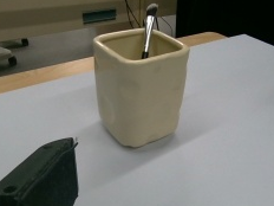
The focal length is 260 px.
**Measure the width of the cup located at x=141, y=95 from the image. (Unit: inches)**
3.8 in

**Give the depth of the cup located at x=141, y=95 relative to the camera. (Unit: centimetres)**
24.5 cm

